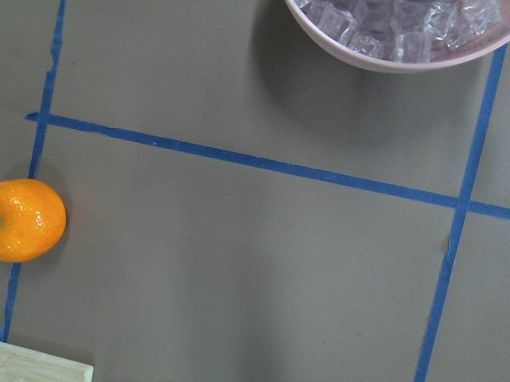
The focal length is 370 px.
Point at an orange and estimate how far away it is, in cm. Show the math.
Pixel: (33, 210)
Opposite edges: (33, 180), (33, 258)
Span in the image = 258 - 180 = 78 px
Real span ≈ 6.9 cm
Distance = focal length · real span / span in the image = 370 · 6.9 / 78 = 32.7 cm
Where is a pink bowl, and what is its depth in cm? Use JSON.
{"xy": [496, 37], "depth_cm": 24.8}
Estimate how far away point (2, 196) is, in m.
0.31
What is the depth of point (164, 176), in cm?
34.9
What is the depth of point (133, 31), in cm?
34.5
